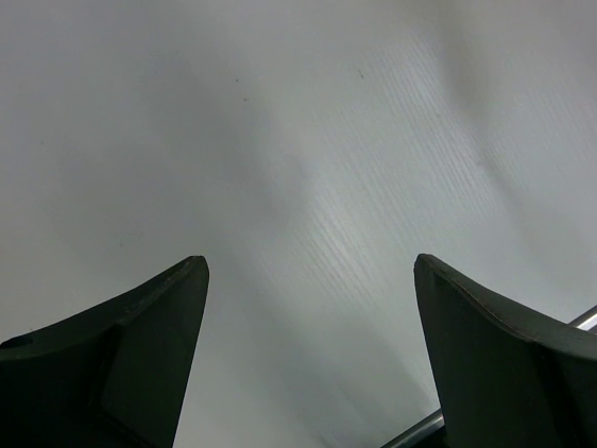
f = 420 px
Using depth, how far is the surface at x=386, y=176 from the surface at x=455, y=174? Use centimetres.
approximately 5.6 cm
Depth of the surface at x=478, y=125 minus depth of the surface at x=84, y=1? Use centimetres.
approximately 4.3 cm
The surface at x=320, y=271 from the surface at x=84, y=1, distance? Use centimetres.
approximately 24.8 cm
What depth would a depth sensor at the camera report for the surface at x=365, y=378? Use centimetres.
approximately 34.3 cm
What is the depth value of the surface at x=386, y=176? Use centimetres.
approximately 31.4 cm
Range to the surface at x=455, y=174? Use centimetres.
approximately 31.9 cm
